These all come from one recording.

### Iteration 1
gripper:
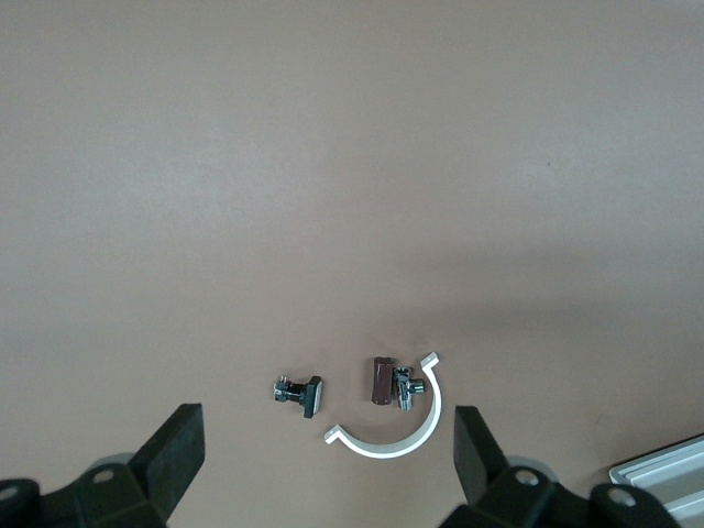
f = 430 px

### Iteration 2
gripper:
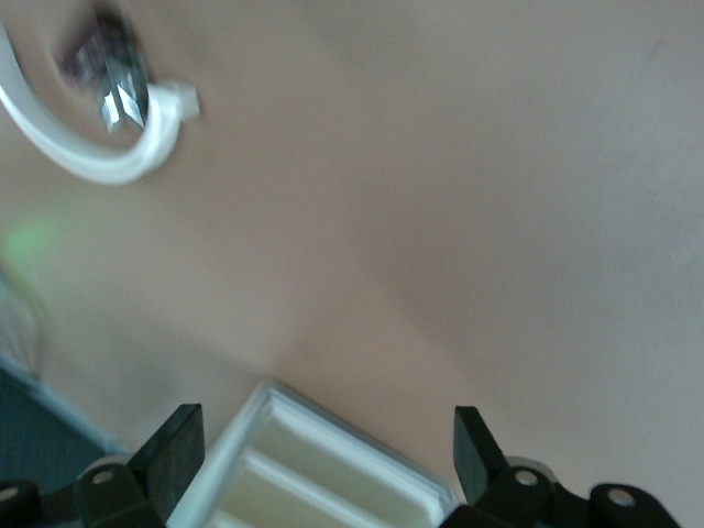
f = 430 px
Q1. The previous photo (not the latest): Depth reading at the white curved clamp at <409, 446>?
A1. 60.7 cm.

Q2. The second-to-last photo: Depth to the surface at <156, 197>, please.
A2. 57.2 cm.

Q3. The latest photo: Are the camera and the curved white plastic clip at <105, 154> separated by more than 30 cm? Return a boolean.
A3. True

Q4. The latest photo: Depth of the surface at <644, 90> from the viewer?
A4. 24.9 cm.

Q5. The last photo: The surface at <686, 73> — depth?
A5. 23.9 cm.

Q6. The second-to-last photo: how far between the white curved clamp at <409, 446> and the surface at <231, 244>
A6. 37.9 cm.

